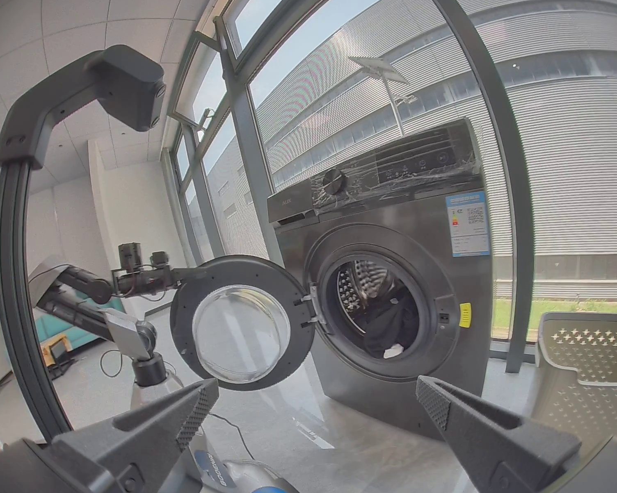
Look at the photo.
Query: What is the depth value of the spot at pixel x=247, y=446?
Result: 58.7 cm
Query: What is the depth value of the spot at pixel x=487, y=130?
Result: 59.1 cm
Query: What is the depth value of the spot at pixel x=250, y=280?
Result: 59.9 cm
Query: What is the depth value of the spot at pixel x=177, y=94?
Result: 209.1 cm
